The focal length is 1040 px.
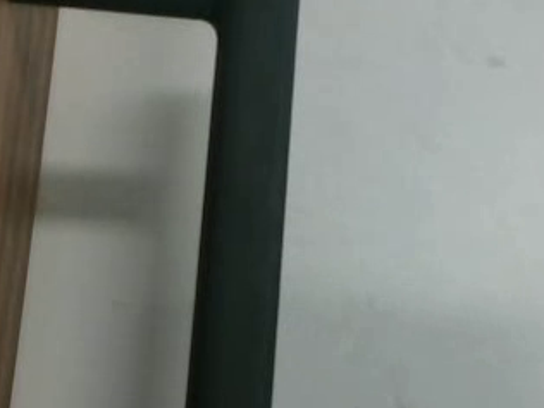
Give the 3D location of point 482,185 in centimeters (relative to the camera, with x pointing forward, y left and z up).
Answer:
(26.2, -5.2, 0.4)

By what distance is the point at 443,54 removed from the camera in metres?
0.273

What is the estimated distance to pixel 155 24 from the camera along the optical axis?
0.895ft

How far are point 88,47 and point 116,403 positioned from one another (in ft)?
0.303

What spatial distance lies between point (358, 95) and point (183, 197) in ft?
0.170

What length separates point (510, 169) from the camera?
26.3 cm

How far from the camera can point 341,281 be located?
253 millimetres

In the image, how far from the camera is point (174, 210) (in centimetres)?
25.7

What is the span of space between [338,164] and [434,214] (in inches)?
1.06

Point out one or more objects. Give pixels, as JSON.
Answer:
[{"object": "handle bar", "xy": [248, 217]}]

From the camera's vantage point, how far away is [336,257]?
0.255 meters

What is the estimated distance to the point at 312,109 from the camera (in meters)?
0.268

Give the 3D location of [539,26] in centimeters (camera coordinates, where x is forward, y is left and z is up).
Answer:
(27.7, -6.8, 4.5)

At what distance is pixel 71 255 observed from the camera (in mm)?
252

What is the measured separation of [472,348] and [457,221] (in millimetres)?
32
